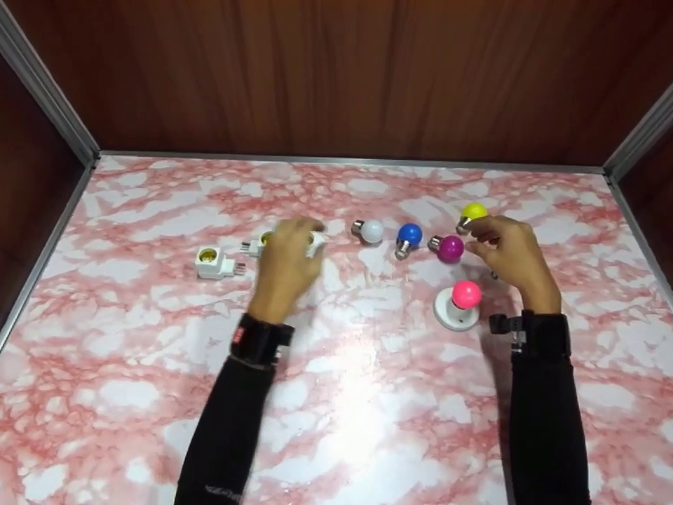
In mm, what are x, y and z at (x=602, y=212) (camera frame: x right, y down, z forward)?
(552, -83, 757)

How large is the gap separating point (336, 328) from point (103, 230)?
475 millimetres

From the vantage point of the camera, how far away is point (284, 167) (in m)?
0.800

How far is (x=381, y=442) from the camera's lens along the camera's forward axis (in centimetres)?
51.2

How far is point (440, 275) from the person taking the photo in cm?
66.4

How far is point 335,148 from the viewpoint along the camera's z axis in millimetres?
835

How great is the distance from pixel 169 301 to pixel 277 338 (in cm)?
26.3

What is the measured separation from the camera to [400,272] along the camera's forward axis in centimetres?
66.4

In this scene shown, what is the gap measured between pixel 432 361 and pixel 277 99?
570 mm

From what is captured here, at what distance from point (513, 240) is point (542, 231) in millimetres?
275

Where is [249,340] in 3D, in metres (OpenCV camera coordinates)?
(-0.104, 0.106, 0.445)

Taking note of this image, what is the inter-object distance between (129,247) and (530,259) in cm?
66.5

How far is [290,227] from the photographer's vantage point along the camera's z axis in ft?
1.629

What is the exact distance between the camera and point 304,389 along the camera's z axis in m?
0.552

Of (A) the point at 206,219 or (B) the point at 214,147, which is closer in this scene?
(A) the point at 206,219

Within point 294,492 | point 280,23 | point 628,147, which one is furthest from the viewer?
point 628,147

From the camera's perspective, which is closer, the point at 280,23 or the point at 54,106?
the point at 280,23

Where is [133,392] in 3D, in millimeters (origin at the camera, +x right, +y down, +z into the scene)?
(-296, 203, 542)

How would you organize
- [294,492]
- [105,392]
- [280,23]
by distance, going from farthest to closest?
[280,23]
[105,392]
[294,492]

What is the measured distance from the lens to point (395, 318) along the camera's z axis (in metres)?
0.615

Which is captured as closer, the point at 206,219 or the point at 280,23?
the point at 280,23

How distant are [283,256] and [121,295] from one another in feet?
1.102

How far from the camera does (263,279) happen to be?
481 mm
